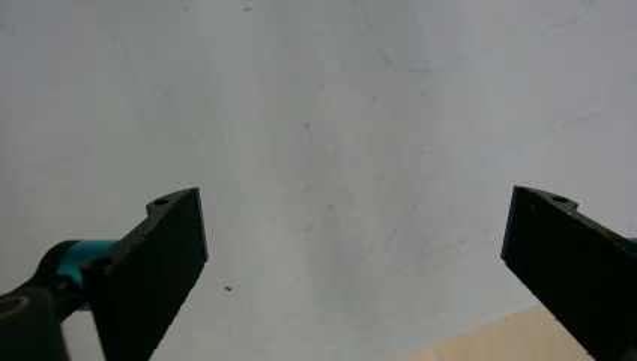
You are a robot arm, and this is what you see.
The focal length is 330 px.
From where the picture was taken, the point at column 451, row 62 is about 23.1 cm away.
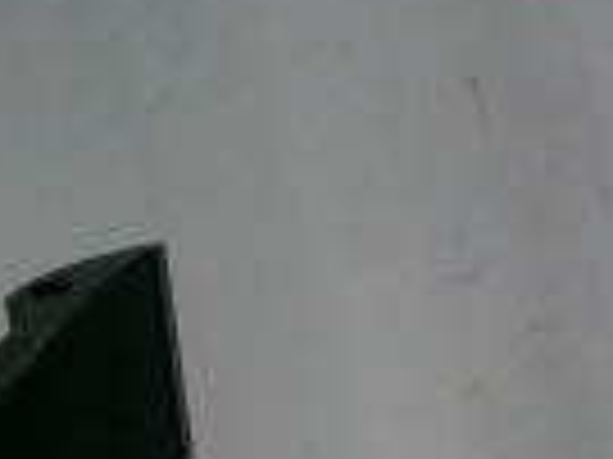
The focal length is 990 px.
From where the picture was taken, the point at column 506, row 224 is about 22.7 cm away.
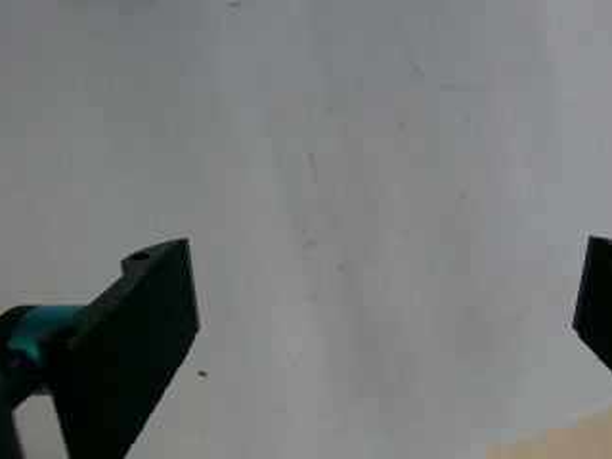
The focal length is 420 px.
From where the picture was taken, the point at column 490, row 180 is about 21.6 cm away.
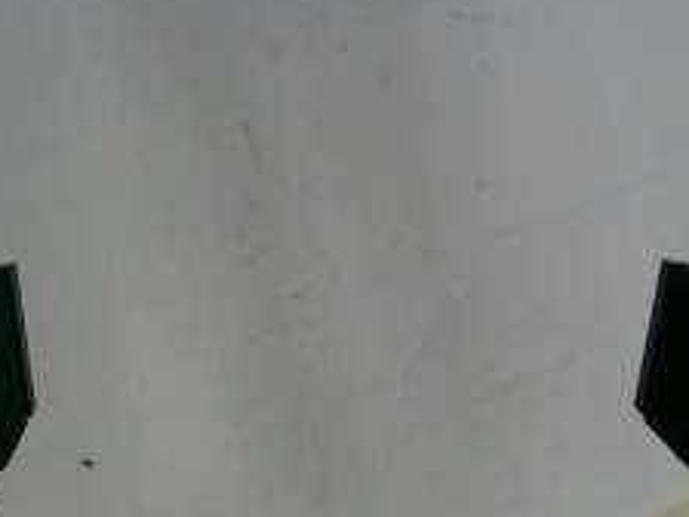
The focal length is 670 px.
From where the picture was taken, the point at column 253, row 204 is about 22.5 cm away.
